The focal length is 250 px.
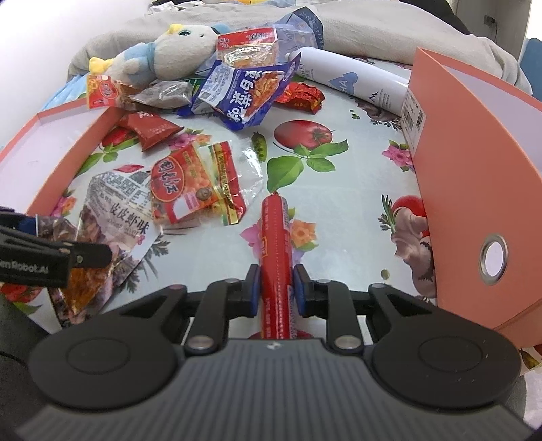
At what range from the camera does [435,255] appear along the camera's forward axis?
168 mm

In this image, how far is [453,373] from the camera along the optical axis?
1.42 inches

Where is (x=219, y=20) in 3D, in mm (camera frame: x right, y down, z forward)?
(-152, -502, 524)

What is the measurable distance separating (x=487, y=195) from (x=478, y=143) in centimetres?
3.6

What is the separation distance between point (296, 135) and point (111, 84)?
0.31 m

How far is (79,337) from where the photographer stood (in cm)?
4.5

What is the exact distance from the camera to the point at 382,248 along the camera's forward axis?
0.599ft

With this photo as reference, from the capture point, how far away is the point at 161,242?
0.620 feet

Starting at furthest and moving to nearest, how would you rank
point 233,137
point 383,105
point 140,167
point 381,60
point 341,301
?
point 381,60 > point 383,105 > point 233,137 > point 140,167 > point 341,301

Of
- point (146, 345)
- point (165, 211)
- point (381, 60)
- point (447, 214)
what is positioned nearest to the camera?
point (146, 345)

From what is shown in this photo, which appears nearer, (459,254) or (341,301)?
(341,301)

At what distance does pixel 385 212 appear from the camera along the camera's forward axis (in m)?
0.20

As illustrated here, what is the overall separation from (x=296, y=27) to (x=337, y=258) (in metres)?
0.43

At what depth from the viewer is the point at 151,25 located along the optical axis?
1.697ft

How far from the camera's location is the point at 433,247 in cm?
17.3

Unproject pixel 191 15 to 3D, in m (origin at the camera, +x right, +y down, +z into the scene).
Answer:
(-0.248, -0.568, 0.548)

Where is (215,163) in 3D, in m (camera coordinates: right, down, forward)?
(-0.053, -0.039, 0.214)

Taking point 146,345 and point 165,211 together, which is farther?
point 165,211

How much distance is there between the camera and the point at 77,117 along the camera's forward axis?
1.181 ft

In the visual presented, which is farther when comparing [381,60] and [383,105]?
[381,60]

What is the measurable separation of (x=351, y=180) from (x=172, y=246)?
0.561 ft

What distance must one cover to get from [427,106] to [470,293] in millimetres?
187

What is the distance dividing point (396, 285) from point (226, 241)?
0.13 m
